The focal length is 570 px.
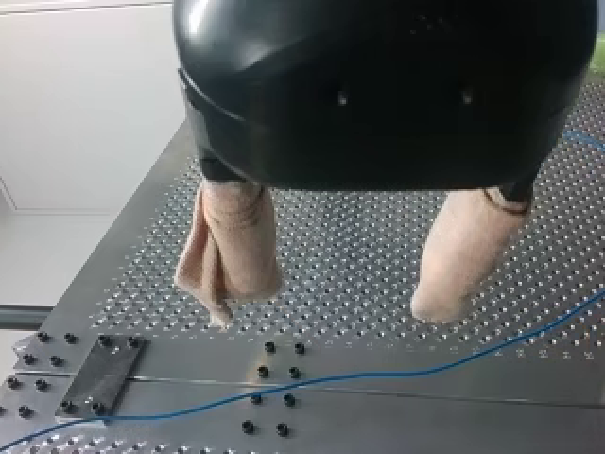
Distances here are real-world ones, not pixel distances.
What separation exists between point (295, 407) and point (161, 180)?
461 mm

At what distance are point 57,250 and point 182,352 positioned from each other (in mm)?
1532

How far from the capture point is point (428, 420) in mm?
481

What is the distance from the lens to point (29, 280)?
5.985 feet

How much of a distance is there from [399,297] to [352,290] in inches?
2.05

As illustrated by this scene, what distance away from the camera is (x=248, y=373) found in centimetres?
54.4

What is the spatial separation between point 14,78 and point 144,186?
1.188 m

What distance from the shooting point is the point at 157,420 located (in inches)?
20.15

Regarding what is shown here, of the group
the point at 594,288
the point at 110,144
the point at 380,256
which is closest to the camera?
the point at 594,288

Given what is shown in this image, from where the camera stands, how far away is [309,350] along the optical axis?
1.829 feet

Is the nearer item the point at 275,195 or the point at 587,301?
the point at 587,301

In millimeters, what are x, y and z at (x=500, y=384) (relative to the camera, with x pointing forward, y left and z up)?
(503, -176, -140)

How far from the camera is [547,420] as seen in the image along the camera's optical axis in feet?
1.540

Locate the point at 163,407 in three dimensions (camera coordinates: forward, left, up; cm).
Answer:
(52.2, 12.6, -16.4)

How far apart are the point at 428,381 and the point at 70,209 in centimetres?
182.0

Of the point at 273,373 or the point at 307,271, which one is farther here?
the point at 307,271

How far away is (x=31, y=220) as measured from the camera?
210.2 centimetres

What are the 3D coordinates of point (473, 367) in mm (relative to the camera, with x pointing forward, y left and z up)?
(521, -157, -130)

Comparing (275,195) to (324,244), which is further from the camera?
(275,195)

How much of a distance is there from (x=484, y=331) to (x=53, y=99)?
162.5cm

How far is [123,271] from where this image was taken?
0.690m

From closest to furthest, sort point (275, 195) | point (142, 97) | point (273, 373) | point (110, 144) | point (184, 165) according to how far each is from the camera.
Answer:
point (273, 373)
point (275, 195)
point (184, 165)
point (142, 97)
point (110, 144)

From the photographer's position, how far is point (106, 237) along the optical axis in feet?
2.465
